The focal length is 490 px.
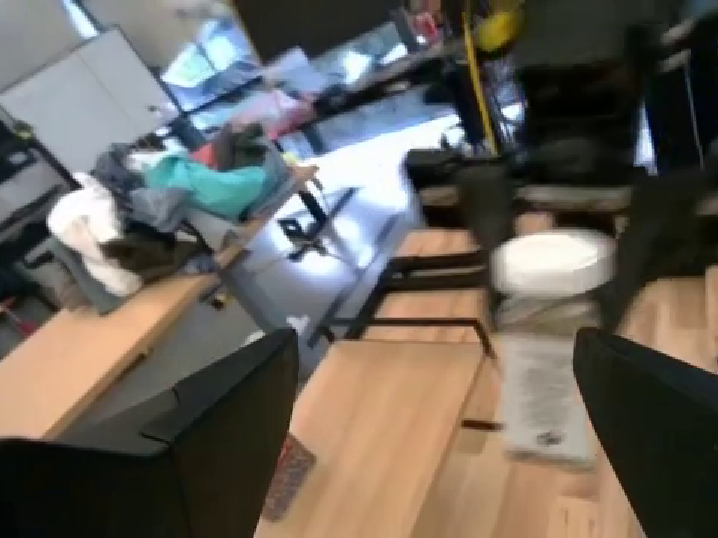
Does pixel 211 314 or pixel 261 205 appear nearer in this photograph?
pixel 261 205

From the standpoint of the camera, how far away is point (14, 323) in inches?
111.87

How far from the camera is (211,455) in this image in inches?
2.70

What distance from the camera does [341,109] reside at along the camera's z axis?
227.0 centimetres

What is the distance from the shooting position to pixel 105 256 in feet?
4.535

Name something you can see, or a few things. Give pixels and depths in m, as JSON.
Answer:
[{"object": "held jar", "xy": [548, 305], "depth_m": 0.195}]

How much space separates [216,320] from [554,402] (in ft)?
10.044

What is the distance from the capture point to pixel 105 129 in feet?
13.823

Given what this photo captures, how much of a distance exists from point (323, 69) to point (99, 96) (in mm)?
2353

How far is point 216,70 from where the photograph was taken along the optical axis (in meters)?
4.379

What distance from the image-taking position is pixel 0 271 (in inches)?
117.62

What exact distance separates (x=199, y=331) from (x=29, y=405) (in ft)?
6.277

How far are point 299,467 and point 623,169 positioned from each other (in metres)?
0.354

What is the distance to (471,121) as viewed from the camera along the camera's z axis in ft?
8.515

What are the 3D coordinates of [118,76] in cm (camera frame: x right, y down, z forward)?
(-210.7, -169.2, 436.6)

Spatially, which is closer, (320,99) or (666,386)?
(666,386)

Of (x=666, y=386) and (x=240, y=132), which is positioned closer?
(x=666, y=386)

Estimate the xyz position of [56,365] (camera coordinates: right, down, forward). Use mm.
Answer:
(-802, 256, 1317)
